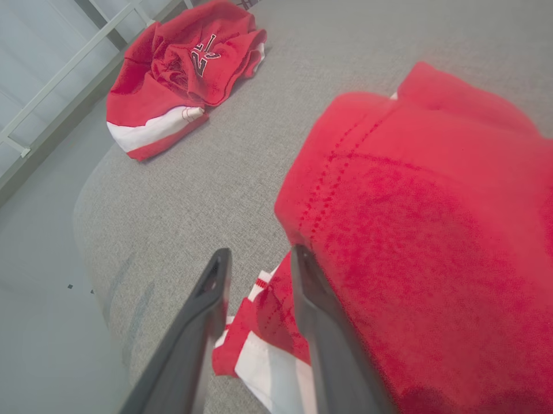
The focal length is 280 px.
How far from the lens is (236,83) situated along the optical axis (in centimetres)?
29.5

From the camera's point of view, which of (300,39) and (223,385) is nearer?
(223,385)

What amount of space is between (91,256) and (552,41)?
15.23 inches

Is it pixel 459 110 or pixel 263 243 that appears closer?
pixel 459 110

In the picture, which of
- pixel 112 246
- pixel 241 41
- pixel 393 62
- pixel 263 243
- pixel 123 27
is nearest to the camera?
pixel 263 243

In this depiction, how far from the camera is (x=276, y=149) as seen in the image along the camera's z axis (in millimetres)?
207

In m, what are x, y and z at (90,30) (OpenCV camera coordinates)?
(-1.160, -1.102, 1.742)

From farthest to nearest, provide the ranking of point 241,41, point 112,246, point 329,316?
point 241,41
point 112,246
point 329,316

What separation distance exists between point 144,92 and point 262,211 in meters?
0.234

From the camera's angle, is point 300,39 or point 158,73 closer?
point 300,39

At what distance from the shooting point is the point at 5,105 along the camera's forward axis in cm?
117.0

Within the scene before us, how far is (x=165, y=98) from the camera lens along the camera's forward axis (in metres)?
0.288

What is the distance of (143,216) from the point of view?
0.257 m

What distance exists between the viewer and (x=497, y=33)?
0.581 ft

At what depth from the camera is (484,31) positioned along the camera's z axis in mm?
183

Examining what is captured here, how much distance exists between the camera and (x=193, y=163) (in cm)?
25.4

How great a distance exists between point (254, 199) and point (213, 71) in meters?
0.170

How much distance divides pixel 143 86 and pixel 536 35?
13.37 inches

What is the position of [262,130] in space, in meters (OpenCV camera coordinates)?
(-0.011, -0.059, 0.227)

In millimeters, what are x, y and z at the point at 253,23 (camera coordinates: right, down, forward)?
(-28, -219, 352)

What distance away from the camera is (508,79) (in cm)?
15.4

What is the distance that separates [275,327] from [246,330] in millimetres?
16

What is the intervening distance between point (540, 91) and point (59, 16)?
2280 mm
